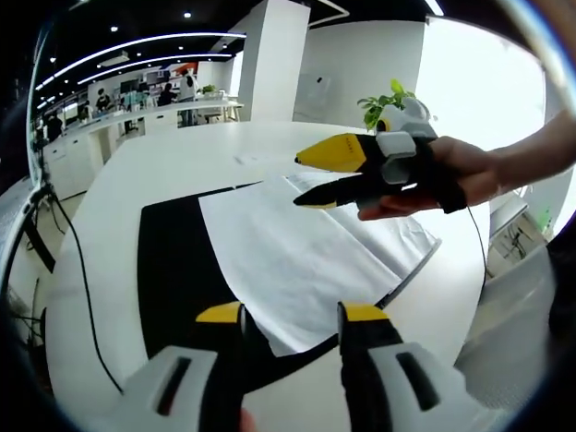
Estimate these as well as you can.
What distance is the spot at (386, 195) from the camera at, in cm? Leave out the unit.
17
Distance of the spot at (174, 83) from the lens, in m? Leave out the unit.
3.15
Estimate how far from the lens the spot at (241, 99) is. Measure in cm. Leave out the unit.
261
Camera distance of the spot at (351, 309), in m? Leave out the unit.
0.10
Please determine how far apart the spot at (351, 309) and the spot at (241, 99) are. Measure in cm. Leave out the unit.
323
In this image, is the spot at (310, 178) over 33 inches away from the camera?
no
